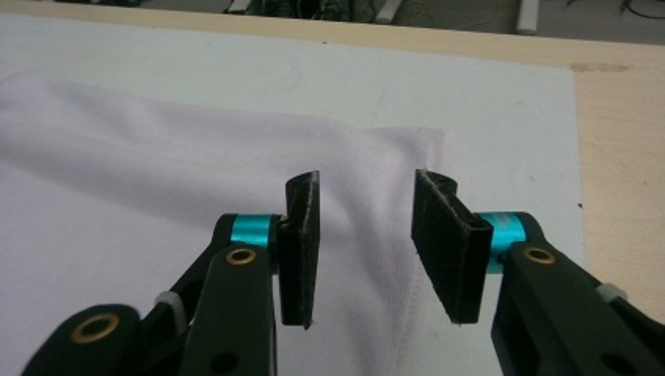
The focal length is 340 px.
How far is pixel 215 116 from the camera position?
0.255 m

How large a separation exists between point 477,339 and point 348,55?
23.1cm

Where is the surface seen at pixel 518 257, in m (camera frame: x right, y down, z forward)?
(0.037, 0.014, 0.067)

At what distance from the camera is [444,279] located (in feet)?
0.263

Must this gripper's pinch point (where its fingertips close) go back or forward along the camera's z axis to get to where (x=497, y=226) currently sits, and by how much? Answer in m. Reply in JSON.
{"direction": "back", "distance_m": 0.036}

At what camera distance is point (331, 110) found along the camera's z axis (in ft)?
0.804

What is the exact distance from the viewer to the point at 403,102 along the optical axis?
0.242m

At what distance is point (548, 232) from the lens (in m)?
0.170

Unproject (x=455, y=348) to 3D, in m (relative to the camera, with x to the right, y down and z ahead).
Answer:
(0.052, 0.068, 0.143)

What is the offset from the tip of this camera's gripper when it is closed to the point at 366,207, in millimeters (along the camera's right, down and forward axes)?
(10, 5, 78)

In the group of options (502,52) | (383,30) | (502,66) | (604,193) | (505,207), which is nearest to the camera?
(505,207)

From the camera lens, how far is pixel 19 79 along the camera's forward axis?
0.302 metres

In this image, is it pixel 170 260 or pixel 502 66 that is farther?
pixel 502 66

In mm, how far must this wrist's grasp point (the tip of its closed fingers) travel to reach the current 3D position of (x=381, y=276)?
66

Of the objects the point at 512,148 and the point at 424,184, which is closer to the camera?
the point at 424,184

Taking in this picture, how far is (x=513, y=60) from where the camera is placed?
0.920 ft

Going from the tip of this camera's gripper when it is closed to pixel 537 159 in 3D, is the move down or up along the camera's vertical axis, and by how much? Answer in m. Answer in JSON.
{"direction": "up", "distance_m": 0.023}

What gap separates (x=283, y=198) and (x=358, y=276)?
0.211ft

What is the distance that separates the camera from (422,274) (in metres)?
0.163

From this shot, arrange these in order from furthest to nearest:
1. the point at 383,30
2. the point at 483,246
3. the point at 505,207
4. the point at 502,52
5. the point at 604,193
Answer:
the point at 383,30, the point at 502,52, the point at 604,193, the point at 505,207, the point at 483,246

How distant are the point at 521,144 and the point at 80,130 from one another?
311 millimetres

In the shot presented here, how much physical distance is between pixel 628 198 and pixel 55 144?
38.2 cm

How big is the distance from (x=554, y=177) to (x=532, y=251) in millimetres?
148

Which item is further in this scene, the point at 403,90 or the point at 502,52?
the point at 502,52

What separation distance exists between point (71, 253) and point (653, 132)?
375 mm

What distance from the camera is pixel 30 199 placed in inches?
8.80

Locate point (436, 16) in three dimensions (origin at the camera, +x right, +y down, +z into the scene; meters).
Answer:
(0.450, -0.737, 1.458)
